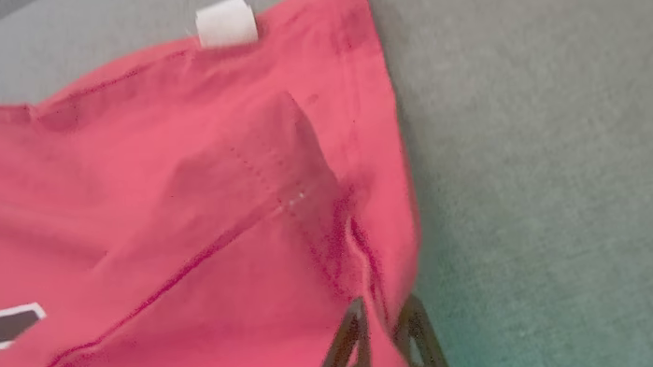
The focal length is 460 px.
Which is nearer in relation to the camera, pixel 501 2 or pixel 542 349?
pixel 542 349

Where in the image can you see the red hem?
(378, 366)

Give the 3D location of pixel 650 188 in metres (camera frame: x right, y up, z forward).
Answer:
(0.106, 0.000, 0.142)

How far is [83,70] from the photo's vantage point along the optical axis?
279 mm

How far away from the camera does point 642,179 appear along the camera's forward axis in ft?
0.47

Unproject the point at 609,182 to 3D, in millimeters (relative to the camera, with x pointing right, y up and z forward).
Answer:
(94, 1, 147)

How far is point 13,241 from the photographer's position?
0.673ft

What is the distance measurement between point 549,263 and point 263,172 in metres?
0.09

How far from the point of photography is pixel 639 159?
0.485ft

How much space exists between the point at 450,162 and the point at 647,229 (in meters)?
0.07

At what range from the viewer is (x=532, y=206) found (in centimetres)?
15.0

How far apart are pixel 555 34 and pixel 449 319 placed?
125mm

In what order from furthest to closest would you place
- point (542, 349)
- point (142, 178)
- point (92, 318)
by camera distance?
point (142, 178), point (92, 318), point (542, 349)

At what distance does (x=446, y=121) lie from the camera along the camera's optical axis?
17.9 cm

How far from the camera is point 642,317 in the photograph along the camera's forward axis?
122mm

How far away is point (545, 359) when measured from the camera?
0.12 meters

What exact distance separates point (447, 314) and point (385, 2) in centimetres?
15.3

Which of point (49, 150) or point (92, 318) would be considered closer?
point (92, 318)
